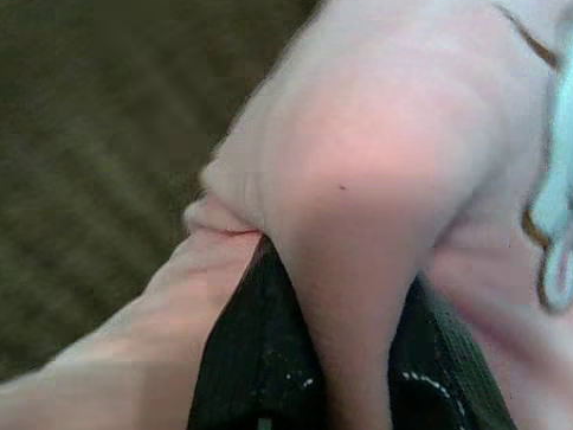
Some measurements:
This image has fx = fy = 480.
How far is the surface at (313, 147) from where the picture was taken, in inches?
3 inches
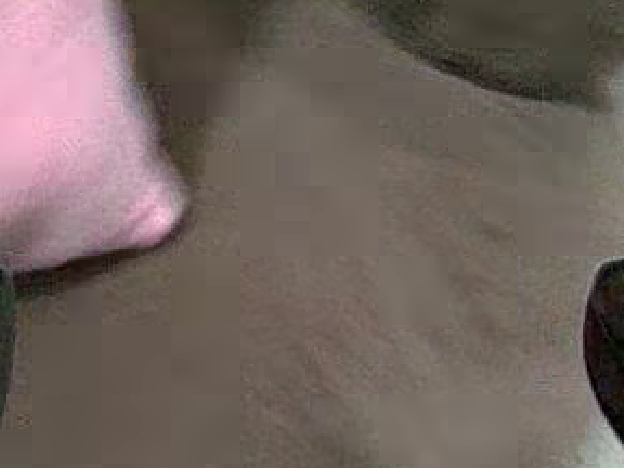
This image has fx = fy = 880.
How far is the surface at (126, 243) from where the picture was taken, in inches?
14 inches
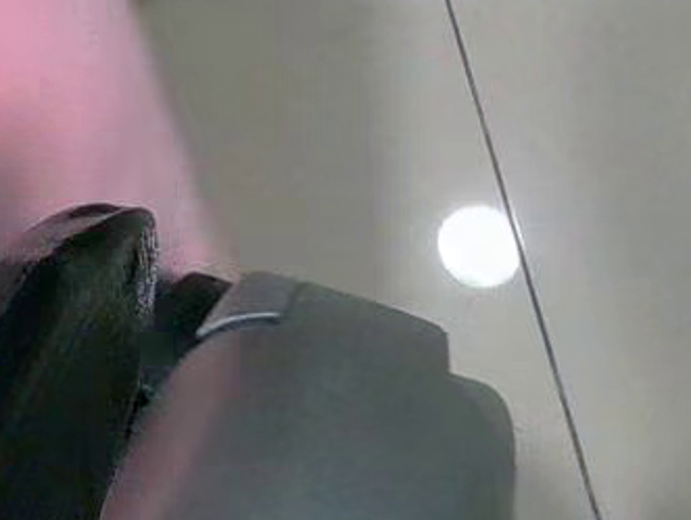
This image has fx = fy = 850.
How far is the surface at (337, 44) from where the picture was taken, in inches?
22 inches
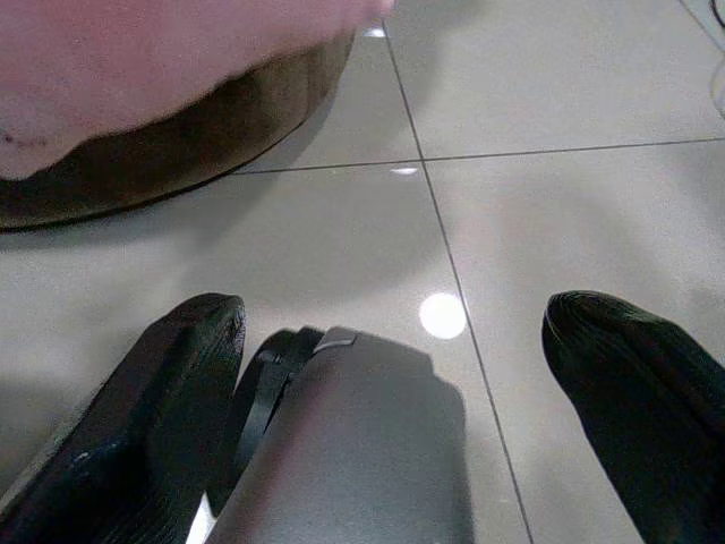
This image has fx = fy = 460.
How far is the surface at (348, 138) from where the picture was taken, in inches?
25 inches
